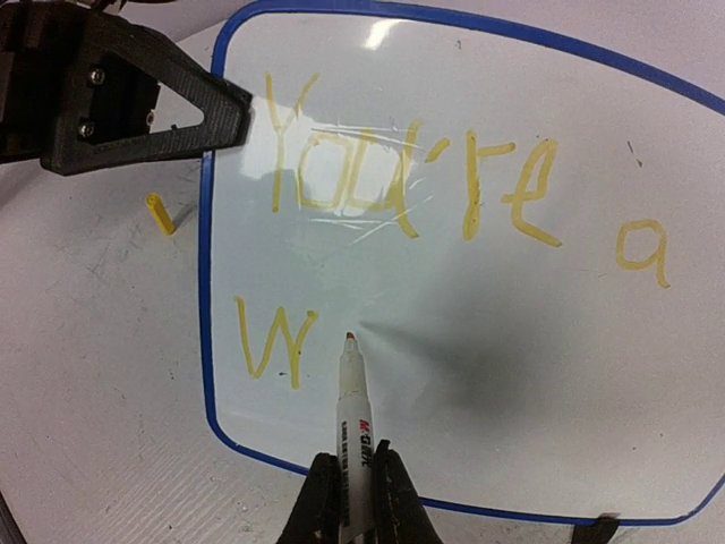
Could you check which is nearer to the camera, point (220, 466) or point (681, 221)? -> point (681, 221)
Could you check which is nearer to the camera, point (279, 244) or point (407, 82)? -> point (407, 82)
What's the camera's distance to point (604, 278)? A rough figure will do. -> 0.12 metres
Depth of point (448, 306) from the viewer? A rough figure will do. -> 0.14 metres
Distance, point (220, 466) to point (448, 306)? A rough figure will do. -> 0.17 metres
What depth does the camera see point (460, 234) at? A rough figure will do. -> 0.13 metres
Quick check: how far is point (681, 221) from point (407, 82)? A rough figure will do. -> 0.11 metres
